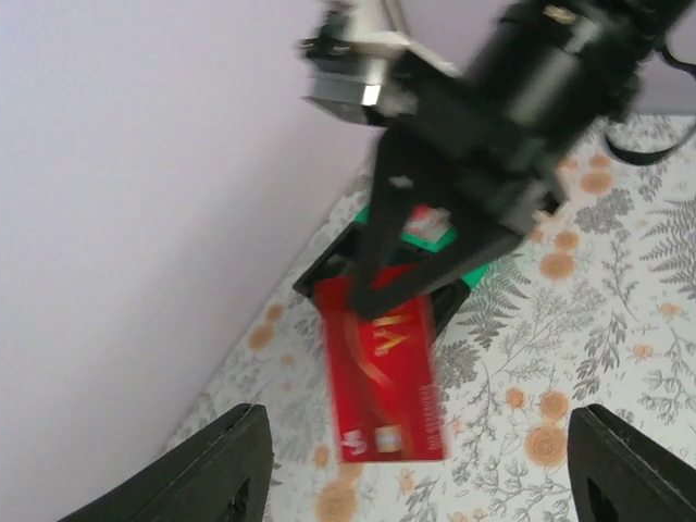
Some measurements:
Query: How far must the end effector move forward until its tips are level with the red card at pixel (380, 356)?
A) 3.7cm
B) 6.1cm
C) 10.2cm
Result: C
Query: How far should you strafe to line up with the red card at pixel (380, 356)?
Result: 1.8cm left.
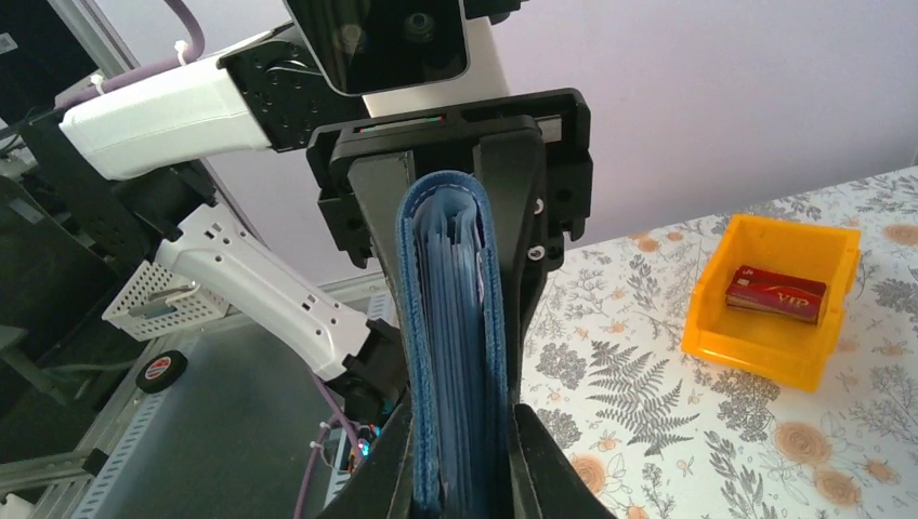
Query: How far should you strafe to line up with the card holder at pixel (450, 300)?
Result: 0.4cm left.
